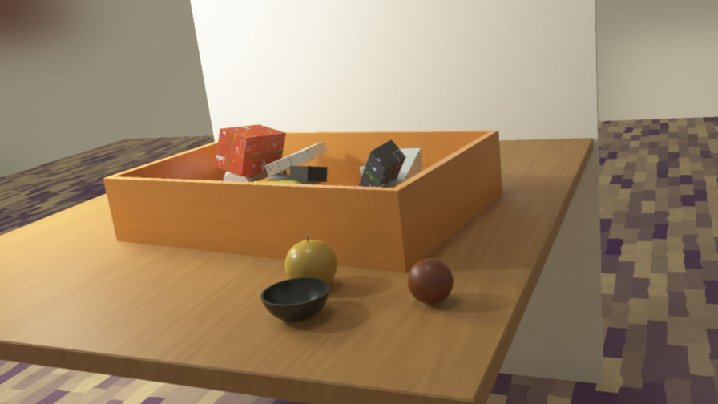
Q: camera to the bowl at (x=296, y=295) distance pls
A: 905 millimeters.
Q: Please give distance of point (x=220, y=193) from the box at (x=248, y=148).
A: 214 millimeters.
Q: Distance from camera: which is greater, the box at (x=248, y=148) or point (x=285, y=226)?
A: The box at (x=248, y=148).
